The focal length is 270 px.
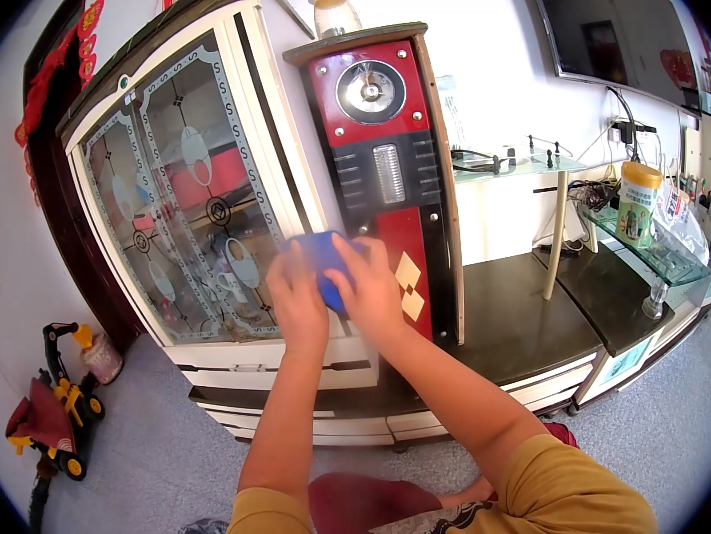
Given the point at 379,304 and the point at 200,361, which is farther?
the point at 200,361

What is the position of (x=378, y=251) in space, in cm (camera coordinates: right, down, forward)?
(3.1, -2.1, 36.6)

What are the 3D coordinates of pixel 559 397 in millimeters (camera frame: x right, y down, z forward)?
(588, 379, 558)

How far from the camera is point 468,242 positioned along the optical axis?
83.3 centimetres

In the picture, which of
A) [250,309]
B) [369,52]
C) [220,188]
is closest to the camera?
[369,52]

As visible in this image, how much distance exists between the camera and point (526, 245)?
31.73 inches

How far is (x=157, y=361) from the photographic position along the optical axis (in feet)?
4.309

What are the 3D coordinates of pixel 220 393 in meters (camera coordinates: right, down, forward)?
(-0.366, 0.345, 0.622)

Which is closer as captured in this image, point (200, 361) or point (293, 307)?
point (293, 307)

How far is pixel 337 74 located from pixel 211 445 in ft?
3.976

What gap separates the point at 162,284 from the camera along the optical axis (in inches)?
18.09

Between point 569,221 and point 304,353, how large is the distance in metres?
0.878

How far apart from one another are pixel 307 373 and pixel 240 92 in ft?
1.261

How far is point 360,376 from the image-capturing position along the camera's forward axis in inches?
21.54

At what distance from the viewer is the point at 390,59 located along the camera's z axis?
0.317 m

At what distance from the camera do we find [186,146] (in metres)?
0.322

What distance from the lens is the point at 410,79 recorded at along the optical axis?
1.088 feet

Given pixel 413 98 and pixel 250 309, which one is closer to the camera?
pixel 413 98

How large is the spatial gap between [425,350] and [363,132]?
32.7 cm

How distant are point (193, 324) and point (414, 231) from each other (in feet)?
1.954

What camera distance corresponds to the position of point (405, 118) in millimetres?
366

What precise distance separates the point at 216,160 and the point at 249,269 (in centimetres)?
28.8

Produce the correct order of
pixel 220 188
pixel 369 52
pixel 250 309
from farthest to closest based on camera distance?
pixel 250 309 > pixel 220 188 > pixel 369 52
